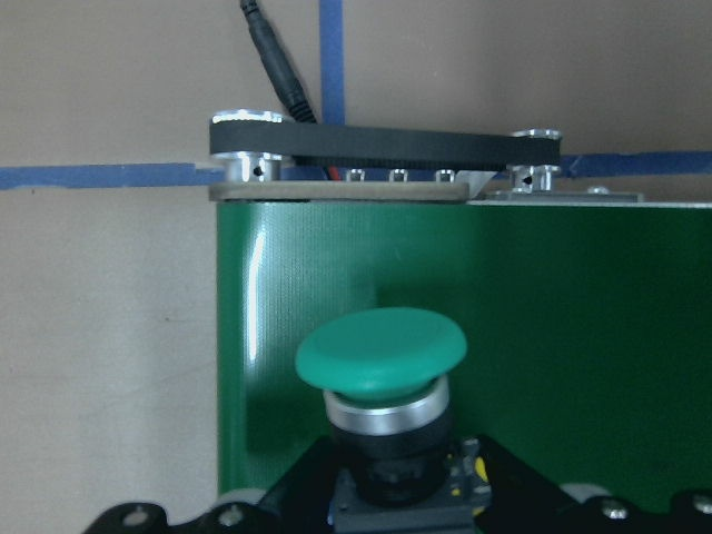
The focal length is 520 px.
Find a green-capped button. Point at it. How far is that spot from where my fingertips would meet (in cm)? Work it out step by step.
Where the fingertips would meet: at (399, 454), depth: about 16.0 cm
Green-capped button: at (382, 353), depth: about 12.3 cm
Ahead = object depth - fingertip depth = 12.3 - 16.0 = -3.7 cm
Right of the fingertips: about -0.7 cm
Down from the fingertips: about -3.7 cm
Total distance = sqrt(ahead^2 + right^2 + down^2) = sqrt((-3.7)^2 + (-0.7)^2 + (-3.7)^2) = 5.3 cm
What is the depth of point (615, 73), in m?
0.23
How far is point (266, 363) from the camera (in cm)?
16.0
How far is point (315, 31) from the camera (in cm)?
22.3
